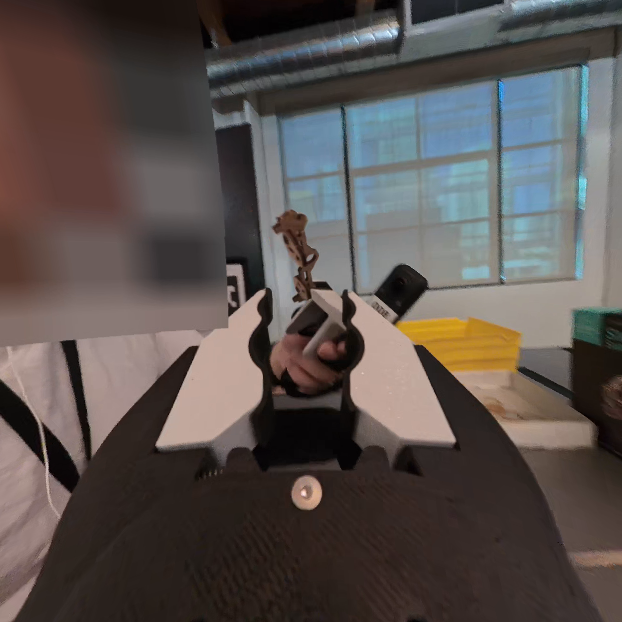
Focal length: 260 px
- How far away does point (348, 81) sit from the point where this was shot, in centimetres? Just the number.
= 268.2
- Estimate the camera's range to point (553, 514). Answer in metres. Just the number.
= 0.247
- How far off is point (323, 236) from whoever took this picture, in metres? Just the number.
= 3.011
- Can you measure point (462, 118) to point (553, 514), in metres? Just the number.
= 3.537
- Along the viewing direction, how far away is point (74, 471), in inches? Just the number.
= 10.4
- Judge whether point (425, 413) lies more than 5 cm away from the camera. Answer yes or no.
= Yes.
